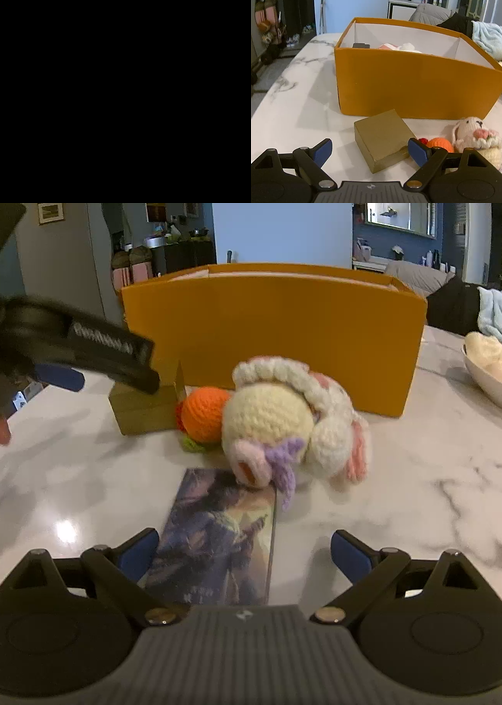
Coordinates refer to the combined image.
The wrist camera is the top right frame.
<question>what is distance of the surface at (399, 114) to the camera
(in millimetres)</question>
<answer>224 mm</answer>
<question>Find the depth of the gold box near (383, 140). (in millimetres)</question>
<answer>157 mm</answer>
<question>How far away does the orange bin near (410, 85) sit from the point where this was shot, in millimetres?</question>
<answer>190 mm</answer>
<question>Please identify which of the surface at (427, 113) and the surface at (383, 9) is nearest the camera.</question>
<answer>the surface at (427, 113)</answer>
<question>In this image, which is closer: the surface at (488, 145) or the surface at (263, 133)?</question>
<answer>the surface at (488, 145)</answer>
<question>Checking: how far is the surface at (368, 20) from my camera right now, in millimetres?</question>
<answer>300 mm</answer>
